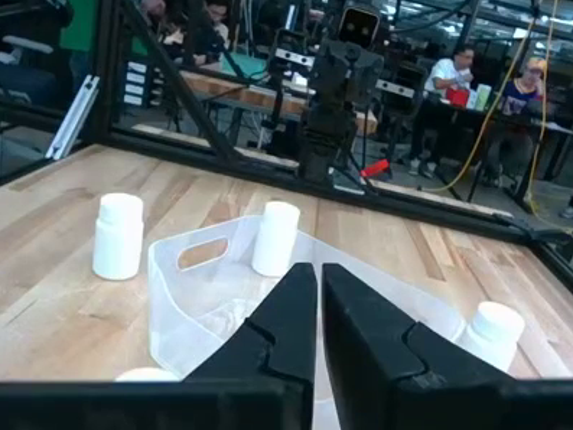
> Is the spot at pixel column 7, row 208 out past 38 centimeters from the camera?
Yes
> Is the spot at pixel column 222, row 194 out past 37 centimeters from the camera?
Yes
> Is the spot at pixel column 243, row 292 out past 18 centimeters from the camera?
Yes
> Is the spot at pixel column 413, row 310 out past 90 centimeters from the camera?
No
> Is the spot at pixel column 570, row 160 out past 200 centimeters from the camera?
Yes
